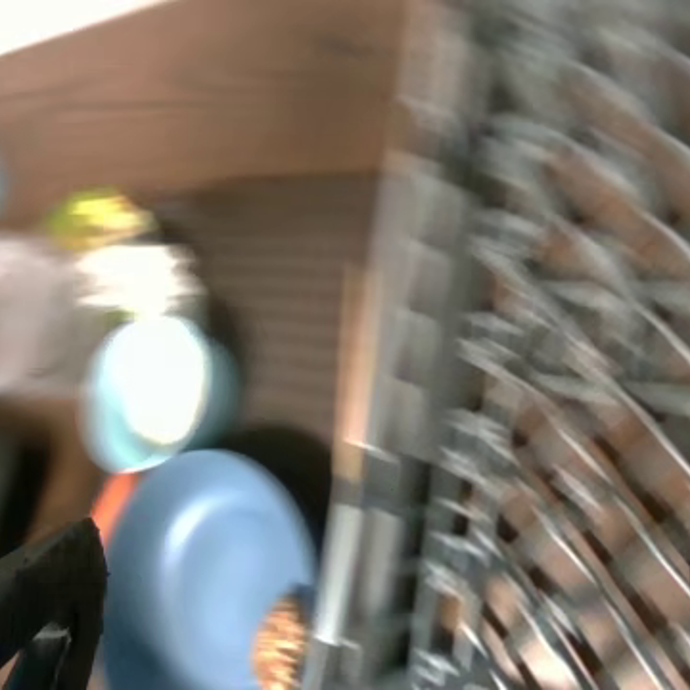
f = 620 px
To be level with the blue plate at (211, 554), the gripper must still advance 0.287 meters.
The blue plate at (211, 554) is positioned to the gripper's left.
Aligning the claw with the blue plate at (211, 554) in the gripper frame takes 0.147 meters left and 0.270 meters down.
